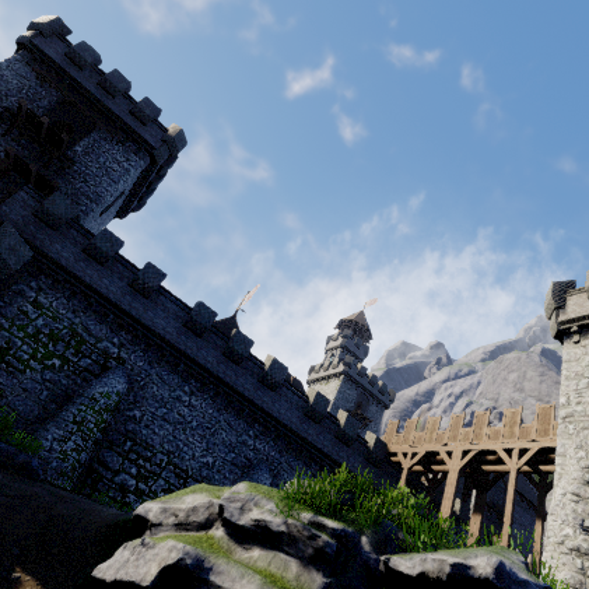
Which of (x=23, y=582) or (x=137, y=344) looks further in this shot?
(x=137, y=344)

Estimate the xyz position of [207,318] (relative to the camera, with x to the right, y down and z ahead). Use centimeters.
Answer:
(-525, 143, 2814)

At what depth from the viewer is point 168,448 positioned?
84.6 feet

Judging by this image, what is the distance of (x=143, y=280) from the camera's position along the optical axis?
2666cm

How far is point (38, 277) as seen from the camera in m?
24.7

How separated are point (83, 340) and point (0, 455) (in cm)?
837

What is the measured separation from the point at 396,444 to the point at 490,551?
25528 mm

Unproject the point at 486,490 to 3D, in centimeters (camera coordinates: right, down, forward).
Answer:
(1196, 1215, 2739)

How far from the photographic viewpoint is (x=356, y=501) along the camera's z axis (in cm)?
1109

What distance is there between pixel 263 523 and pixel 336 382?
2479 inches

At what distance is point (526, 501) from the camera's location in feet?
130

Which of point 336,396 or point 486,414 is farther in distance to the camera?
point 336,396

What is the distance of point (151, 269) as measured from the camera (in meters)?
27.1

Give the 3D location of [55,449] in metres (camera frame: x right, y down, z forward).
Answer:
(-10.81, 7.05, 21.56)

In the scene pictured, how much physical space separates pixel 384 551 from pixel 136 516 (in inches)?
237

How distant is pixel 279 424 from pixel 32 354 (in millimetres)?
14478

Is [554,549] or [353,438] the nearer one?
[554,549]

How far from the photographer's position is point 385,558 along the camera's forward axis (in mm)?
8002

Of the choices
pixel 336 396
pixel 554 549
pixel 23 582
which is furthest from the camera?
pixel 336 396

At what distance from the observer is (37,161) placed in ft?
92.3

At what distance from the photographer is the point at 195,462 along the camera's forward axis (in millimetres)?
26333

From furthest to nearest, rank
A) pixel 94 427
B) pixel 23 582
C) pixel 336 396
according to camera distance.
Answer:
pixel 336 396 → pixel 94 427 → pixel 23 582

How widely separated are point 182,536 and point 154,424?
56.2ft
